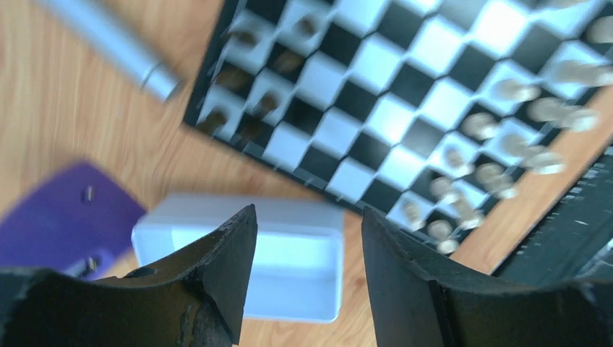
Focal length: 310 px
(1) Camera view: the chessboard at x=403, y=101 left or right of the gripper?
(1) left
(2) right
Solution: (2) right
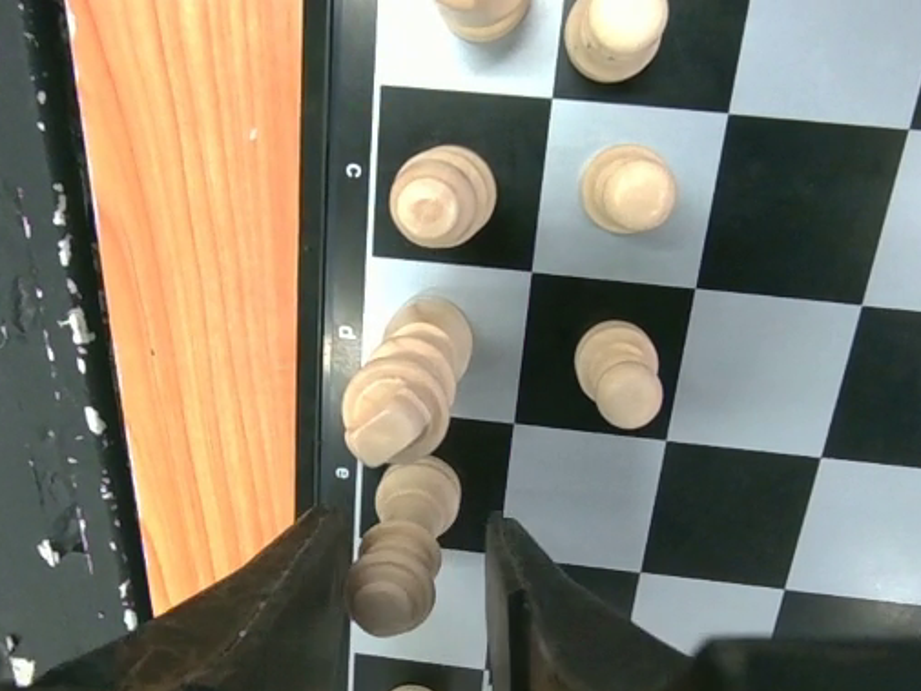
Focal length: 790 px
(2) Camera view: the pale pawn at x=624, y=181 left or right of the gripper?
(1) right
(2) left
Solution: (1) right
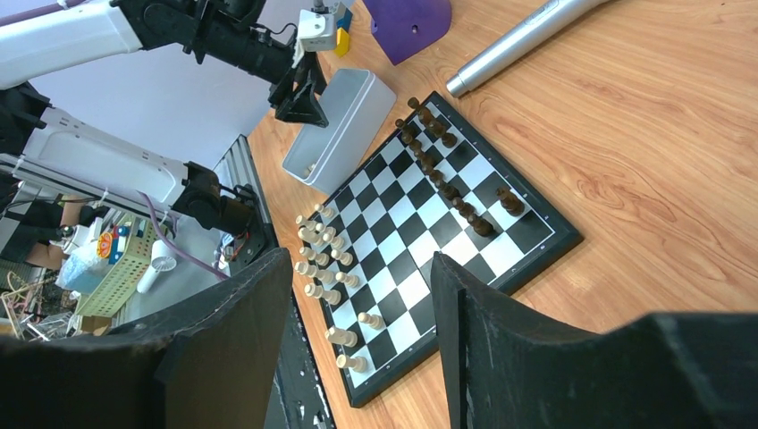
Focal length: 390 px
(3) Camera view: the board at x=399, y=223 left or right of the gripper?
(1) left
(2) right
Solution: (2) right
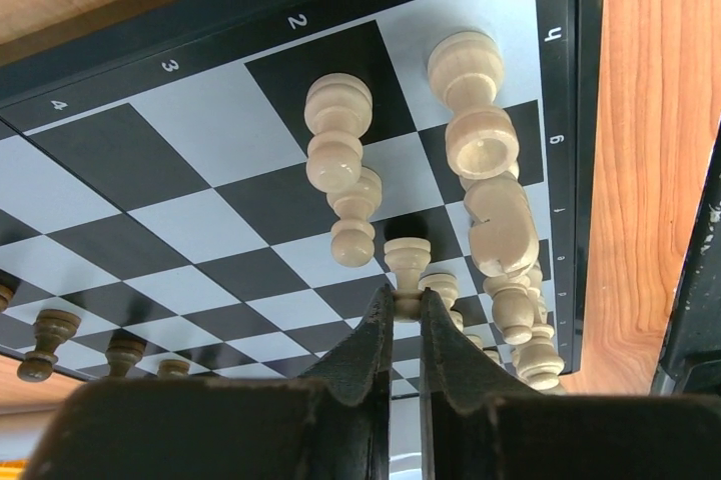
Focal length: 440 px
(4) Camera view: the white label at x=297, y=20 left or right of the gripper?
(1) right
(2) left
Solution: (2) left
